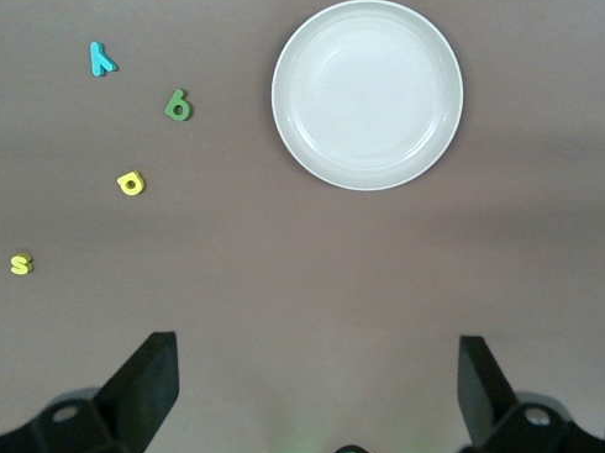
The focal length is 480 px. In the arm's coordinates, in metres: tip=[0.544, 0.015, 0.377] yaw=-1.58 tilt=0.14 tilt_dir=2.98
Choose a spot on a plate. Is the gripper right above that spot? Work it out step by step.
Plate: at (368, 83)
Where the gripper would land: (347, 141)
Gap right in the image ≈ 0.023 m
Gap up in the image ≈ 0.063 m
Image right, in the arm's axes = (cos(yaw), sin(yaw)) = (cos(-1.58), sin(-1.58)) = (-0.009, -1.000)
Image up, in the arm's axes = (-sin(yaw), cos(yaw)) = (1.000, -0.009)
Move = gap right × image right + gap up × image up = 0.023 × (-0.009, -1.000) + 0.063 × (1.000, -0.009) = (0.063, -0.024) m
Goal = tip + move = (0.544, 0.015) + (0.063, -0.024) = (0.607, -0.009) m
Distance to move = √(0.063² + (-0.024)²) = 0.067 m
Lined up (within 0.02 m)? 0.067 ≥ 0.02, so no
